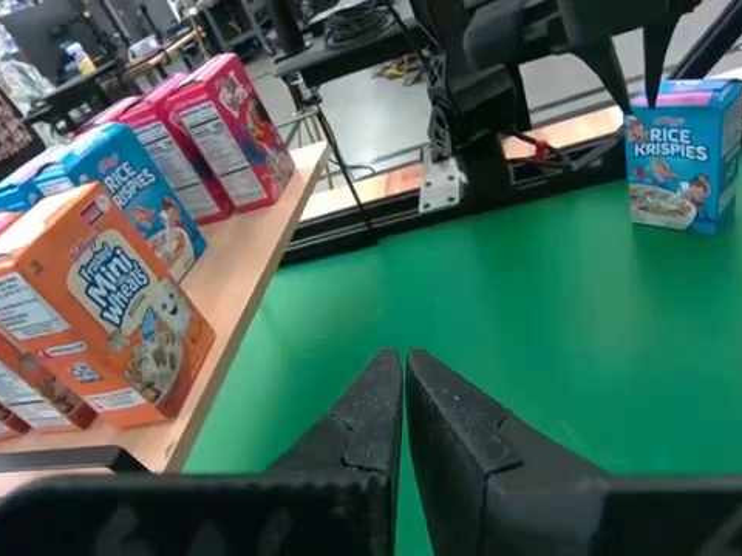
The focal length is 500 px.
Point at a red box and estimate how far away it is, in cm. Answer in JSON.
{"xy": [172, 149], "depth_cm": 43.8}
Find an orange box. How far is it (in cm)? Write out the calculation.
Location: (68, 280)
Edges: (47, 366), (153, 254)
Size in pixels = √((153 - 47)² + (366 - 254)²) = 154 px
Physical size ≈ 8.0 cm
Depth = focal length × physical size / size in pixels = 500 × 8.0 / 154 = 26.0 cm
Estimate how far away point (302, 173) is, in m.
0.496
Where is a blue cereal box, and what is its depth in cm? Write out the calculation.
Location: (684, 133)
Edges: (678, 227), (687, 81)
Size in pixels = √((687 - 678)² + (227 - 81)²) = 146 px
Physical size ≈ 12.4 cm
Depth = focal length × physical size / size in pixels = 500 × 12.4 / 146 = 42.5 cm
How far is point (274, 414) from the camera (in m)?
0.472
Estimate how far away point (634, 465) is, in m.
0.312
